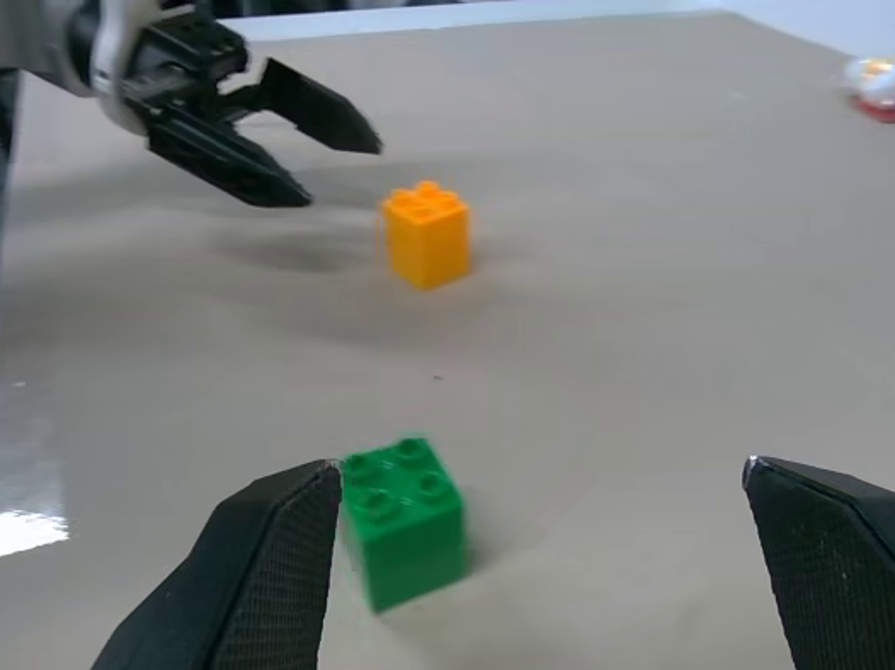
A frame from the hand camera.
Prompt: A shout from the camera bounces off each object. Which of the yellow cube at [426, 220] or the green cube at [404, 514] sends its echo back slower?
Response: the yellow cube

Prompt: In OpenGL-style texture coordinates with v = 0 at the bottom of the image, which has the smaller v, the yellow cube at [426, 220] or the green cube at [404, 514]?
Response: the green cube

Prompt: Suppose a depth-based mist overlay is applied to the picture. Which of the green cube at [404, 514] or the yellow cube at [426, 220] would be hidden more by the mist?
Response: the yellow cube

